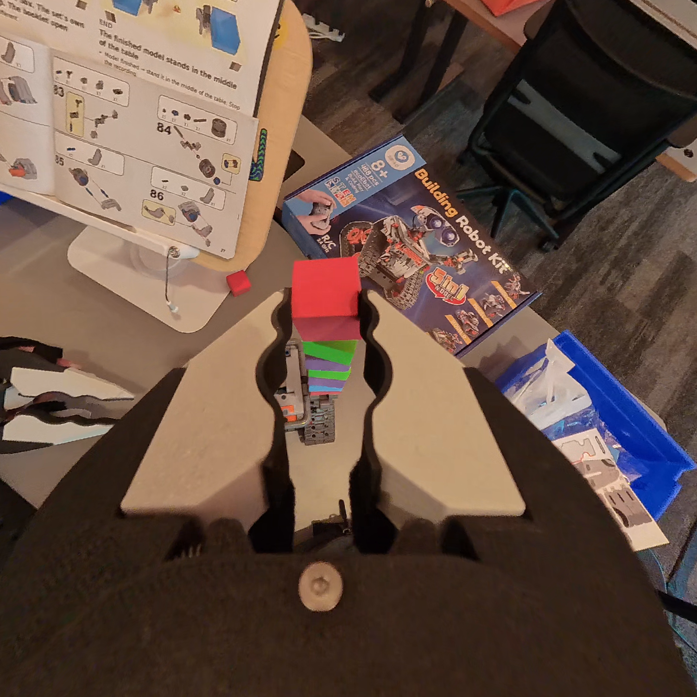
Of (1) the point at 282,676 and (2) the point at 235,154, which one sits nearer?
(1) the point at 282,676

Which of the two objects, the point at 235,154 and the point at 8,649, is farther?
the point at 235,154

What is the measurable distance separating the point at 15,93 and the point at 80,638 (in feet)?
1.42

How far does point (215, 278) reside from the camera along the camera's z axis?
52.5 cm

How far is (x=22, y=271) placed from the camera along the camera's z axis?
484 mm

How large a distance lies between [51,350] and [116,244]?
0.700 ft

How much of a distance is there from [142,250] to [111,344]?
0.14m

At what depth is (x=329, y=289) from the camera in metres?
0.14

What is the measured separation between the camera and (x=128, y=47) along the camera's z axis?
11.01 inches

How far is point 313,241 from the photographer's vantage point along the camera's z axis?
506 millimetres

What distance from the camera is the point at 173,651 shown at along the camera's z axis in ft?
0.15

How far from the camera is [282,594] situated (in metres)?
0.05

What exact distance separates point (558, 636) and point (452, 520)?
0.064ft

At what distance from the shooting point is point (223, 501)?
65 millimetres

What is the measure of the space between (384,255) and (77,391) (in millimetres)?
392

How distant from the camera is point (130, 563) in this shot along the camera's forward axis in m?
0.06

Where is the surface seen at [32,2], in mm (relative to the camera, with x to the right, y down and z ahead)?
(-256, -281, 270)

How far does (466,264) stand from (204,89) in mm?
386

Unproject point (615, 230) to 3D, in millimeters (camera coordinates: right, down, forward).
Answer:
(1390, -631, 2020)

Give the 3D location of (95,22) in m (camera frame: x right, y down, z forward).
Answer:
(-0.204, -0.263, 0.273)
